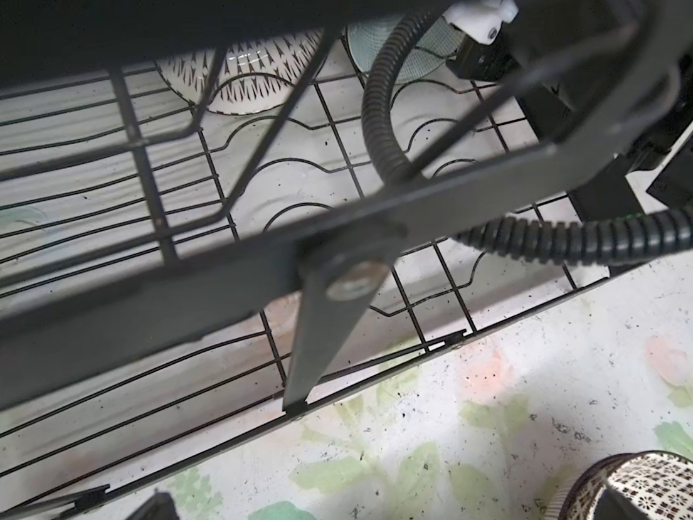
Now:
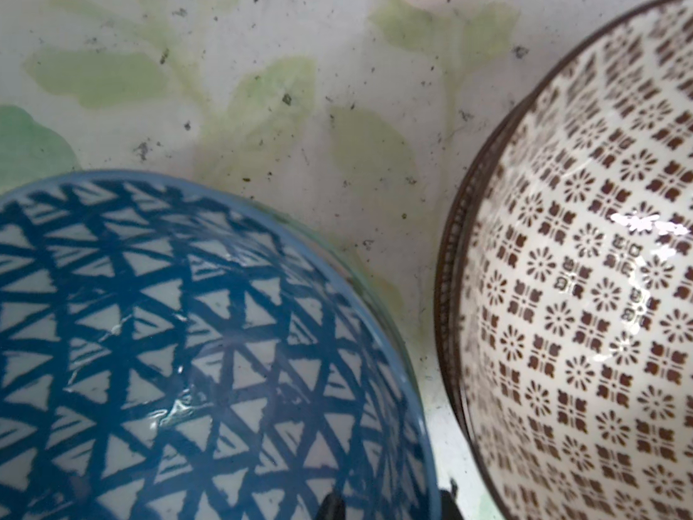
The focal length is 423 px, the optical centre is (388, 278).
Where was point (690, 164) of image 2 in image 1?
[632, 488]
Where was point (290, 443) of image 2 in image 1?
out of view
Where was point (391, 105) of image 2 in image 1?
[477, 458]
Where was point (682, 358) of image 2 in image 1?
out of view
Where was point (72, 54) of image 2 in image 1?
[315, 464]
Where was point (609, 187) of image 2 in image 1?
hidden
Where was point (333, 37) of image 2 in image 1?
[444, 428]
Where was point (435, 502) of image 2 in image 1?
moved
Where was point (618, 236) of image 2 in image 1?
out of view
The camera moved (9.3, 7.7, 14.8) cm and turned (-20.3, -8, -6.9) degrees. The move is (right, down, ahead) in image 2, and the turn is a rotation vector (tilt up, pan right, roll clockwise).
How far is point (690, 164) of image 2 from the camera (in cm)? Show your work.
In image 1: (632, 488)
Lens distortion: small, but non-square pixels can throw off triangulation
Depth: about 11.9 cm
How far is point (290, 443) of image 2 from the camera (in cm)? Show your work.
In image 1: out of view, so can't triangulate
Depth: about 12.8 cm
